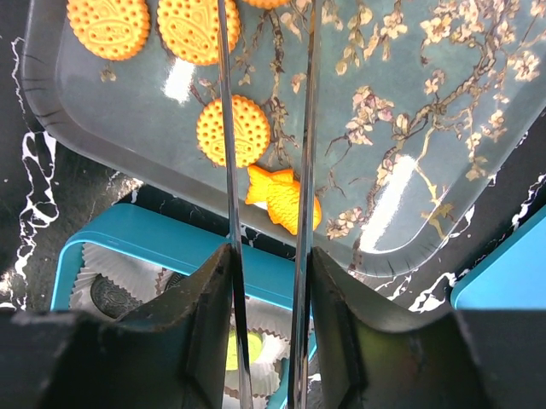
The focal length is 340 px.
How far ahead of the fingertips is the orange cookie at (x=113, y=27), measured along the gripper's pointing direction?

129 mm.

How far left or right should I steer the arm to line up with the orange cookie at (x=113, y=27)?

96 mm left.

